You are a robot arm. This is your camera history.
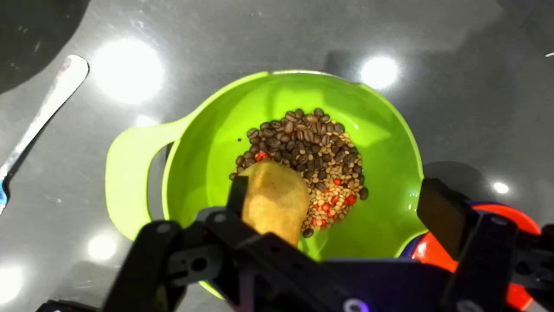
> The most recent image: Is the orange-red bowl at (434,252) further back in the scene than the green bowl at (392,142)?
yes
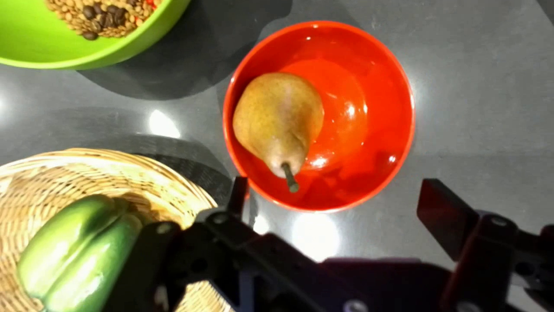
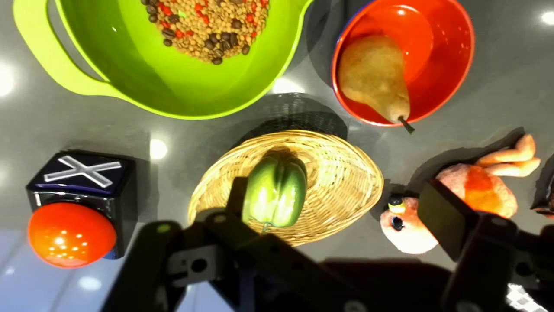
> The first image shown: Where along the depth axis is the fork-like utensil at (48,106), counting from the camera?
about 277 mm
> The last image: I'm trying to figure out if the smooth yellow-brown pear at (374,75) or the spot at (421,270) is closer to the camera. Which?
the spot at (421,270)
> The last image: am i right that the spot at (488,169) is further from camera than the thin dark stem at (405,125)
yes
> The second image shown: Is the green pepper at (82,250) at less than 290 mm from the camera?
yes
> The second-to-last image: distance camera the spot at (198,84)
about 276 mm
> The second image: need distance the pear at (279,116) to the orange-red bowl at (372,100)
about 112 mm
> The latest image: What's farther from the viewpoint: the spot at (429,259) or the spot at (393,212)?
the spot at (429,259)
